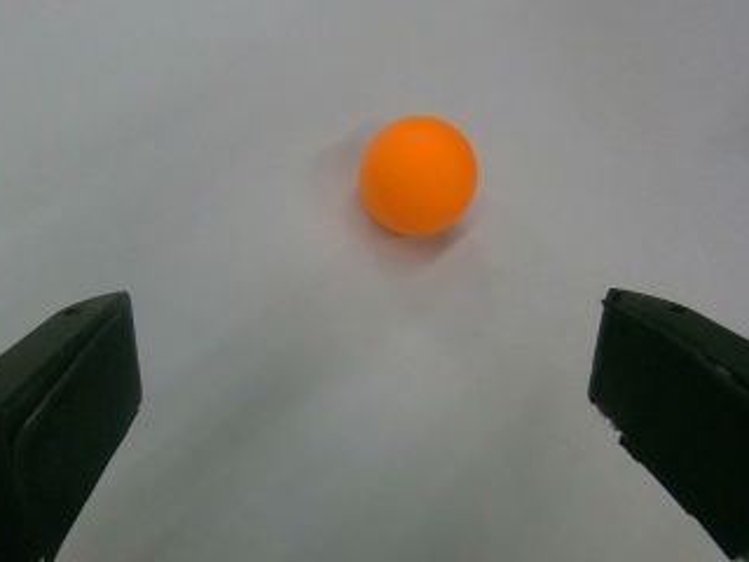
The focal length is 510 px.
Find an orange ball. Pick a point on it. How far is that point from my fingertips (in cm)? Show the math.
Where the fingertips would meet: at (357, 315), depth ≈ 11.4 cm
Orange ball: at (417, 176), depth ≈ 15.9 cm
Forward = object depth - fingertip depth = 15.9 - 11.4 = 4.5 cm
Right of the fingertips ≈ 2.3 cm
Down from the fingertips ≈ -4.0 cm
Total distance = sqrt(forward^2 + right^2 + down^2) = sqrt(4.5^2 + 2.3^2 + (-4.0)^2) = 6.4 cm
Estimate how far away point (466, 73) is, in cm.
23.0
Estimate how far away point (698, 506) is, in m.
0.063
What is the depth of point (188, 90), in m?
0.199
